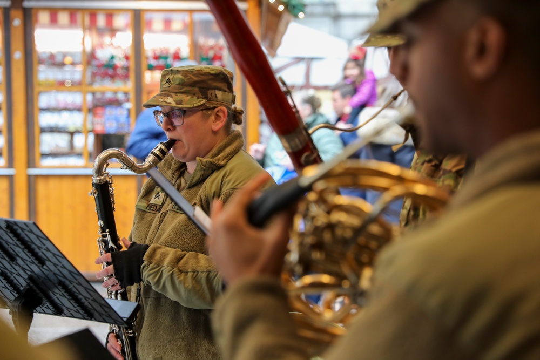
* **the eyeglasses at (174,115)–the camouflage patrol cap at (193,87) distance:** 9 cm
* **estimated depth of the camouflage patrol cap at (193,87):** 244 cm
* **the surface at (329,177) or the eyeglasses at (174,115) nearer camera:** the surface at (329,177)
